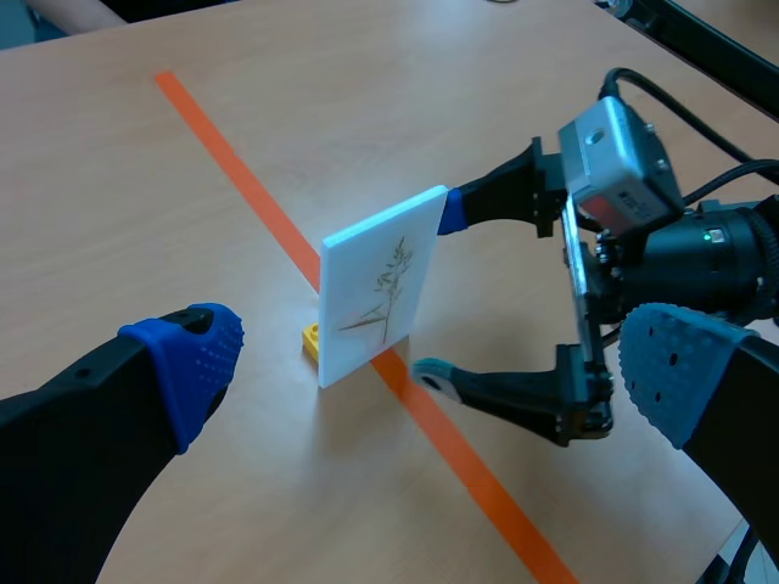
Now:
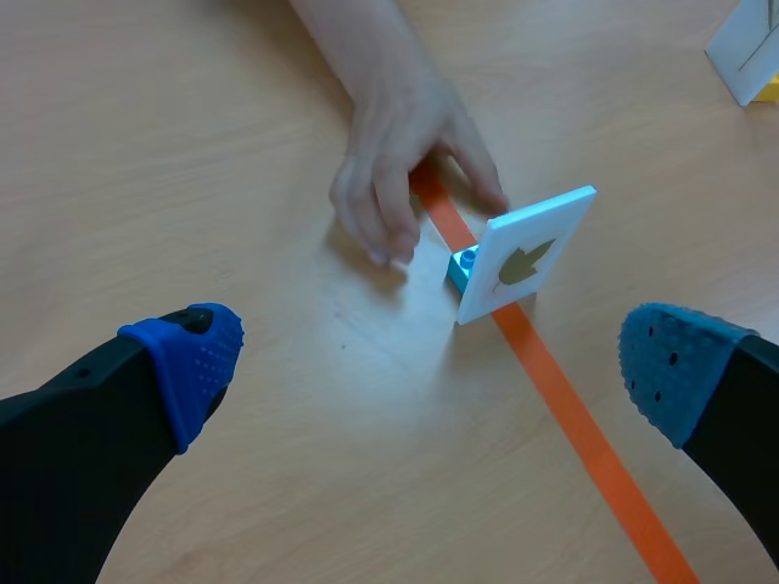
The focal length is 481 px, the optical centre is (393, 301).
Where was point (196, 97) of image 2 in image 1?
[75, 201]
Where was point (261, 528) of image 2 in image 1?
out of view
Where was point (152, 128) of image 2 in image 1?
[32, 236]
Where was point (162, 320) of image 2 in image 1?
on the gripper
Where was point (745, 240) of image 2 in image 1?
hidden
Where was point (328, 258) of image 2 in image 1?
hidden
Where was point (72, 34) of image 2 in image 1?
out of view
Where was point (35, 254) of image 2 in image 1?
out of view
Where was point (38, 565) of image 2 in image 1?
on the gripper
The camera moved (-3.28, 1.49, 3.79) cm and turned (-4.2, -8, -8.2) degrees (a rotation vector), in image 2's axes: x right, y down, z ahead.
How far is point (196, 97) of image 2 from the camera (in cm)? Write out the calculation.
In image 1: (75, 201)
Lens distortion: small
With the camera's turn undone = (75, 201) rotated by (4.2, 8, 8.2) degrees = (177, 135)
Disparity in y = 135 - 97 = 38 px
Pixels from centre = 135 - 301 = -166 px
Depth = (focal length * move down - pixels from centre * move ahead) / disparity = (481 * 1.49 - (-166) * 3.79) / 38 = (716.69 - (-629.14)) / 38 = 1345.83 / 38 = 35.4 cm
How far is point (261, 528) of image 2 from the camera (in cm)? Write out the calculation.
In image 1: out of view, so can't triangulate
Depth by eye ≈ 23.6 cm
